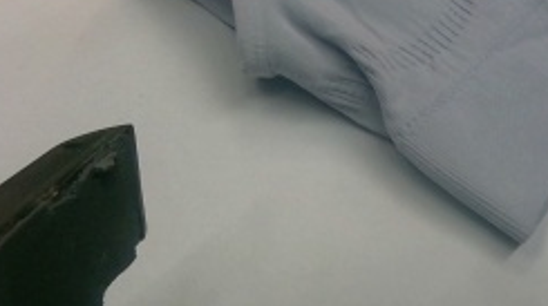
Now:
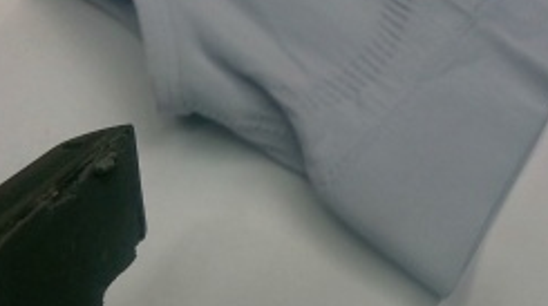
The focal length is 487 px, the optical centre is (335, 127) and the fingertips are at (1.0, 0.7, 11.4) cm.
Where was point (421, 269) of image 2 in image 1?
[497, 217]
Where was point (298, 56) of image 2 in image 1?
[373, 26]
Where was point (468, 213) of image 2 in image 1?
[542, 170]
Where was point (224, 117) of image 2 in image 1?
[306, 77]
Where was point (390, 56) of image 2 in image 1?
[461, 28]
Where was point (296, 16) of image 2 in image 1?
out of view
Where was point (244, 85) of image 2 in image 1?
[325, 48]
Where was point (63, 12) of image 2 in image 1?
out of view
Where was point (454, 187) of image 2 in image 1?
[527, 147]
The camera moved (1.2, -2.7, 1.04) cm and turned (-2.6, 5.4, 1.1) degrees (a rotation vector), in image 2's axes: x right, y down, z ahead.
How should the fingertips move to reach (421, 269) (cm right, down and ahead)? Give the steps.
In image 1: (497, 217)
Lens distortion: small
Corrected for the turn = (497, 217) rotated by (2.6, -5.4, -1.1) degrees = (448, 190)
Shift in y = 190 - 269 = -79 px
Pixels from centre = 190 - 127 = 63 px
Depth = (focal length * move down - pixels from centre * move ahead) / shift = (487 * (-2.7) - 63 * 1.04) / (-79) = (-1314.9 - 65.52) / (-79) = -1380.42 / (-79) = 17.5 cm
Right of the camera = (x - centre x) * depth / focal length = (421 - 335) * 17.5 / 487 = 3.1 cm
Down from the camera = (y - centre y) * depth / focal length = (269 - 127) * 17.5 / 487 = 5.1 cm
Offset = (right, down, depth) - fingertips = (3.1, 5.1, 17.5) - (1.0, 0.7, 11.4) = (2.1, 4.4, 6.1) cm
Would the fingertips close on that exact spot? no
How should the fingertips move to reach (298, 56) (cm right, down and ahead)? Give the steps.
In image 1: (373, 26)
Lens distortion: small
Corrected for the turn = (373, 26) rotated by (2.6, -5.4, -1.1) degrees = (325, 3)
Shift in y = 3 - 56 = -53 px
Pixels from centre = 3 - 127 = -124 px
Depth = (focal length * move down - pixels from centre * move ahead) / shift = (487 * (-2.7) - (-124) * 1.04) / (-53) = (-1314.9 - (-128.96)) / (-53) = -1185.94 / (-53) = 22.4 cm
Right of the camera = (x - centre x) * depth / focal length = (298 - 335) * 22.4 / 487 = -1.7 cm
Down from the camera = (y - centre y) * depth / focal length = (56 - 127) * 22.4 / 487 = -3.3 cm
Offset = (right, down, depth) - fingertips = (-1.7, -3.3, 22.4) - (1.0, 0.7, 11.4) = (-2.7, -4.0, 11.0) cm
Would the fingertips close on that exact spot? no
